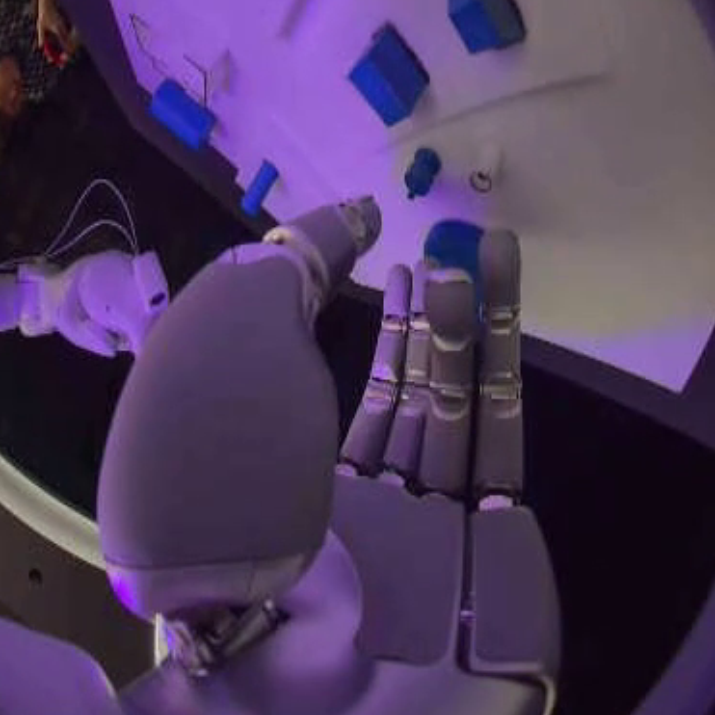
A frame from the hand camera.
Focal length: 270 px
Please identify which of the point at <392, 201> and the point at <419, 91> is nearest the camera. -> The point at <419, 91>.
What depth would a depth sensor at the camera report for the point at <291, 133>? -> ~15.2 centimetres.
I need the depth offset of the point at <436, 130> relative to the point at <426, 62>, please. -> ~3.1 centimetres.
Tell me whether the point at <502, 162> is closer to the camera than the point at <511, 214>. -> Yes.
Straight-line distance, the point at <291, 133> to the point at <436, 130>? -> ~11.0 centimetres.
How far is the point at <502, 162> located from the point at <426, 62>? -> ~4.6 centimetres.
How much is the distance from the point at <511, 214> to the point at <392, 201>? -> ~8.1 centimetres.
